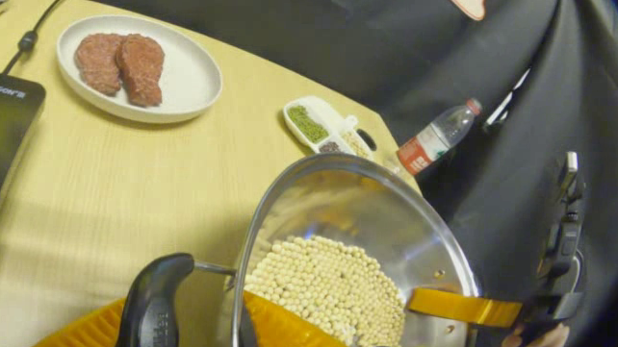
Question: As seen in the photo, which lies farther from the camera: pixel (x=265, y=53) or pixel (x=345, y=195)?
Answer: Pixel (x=265, y=53)

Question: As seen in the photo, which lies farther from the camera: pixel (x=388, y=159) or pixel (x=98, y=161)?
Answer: Pixel (x=388, y=159)

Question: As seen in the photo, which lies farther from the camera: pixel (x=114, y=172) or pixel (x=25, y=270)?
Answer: Pixel (x=114, y=172)

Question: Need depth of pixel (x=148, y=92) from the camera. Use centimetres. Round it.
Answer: Roughly 27 cm

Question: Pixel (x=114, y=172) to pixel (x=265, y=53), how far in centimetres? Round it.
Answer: Roughly 47 cm

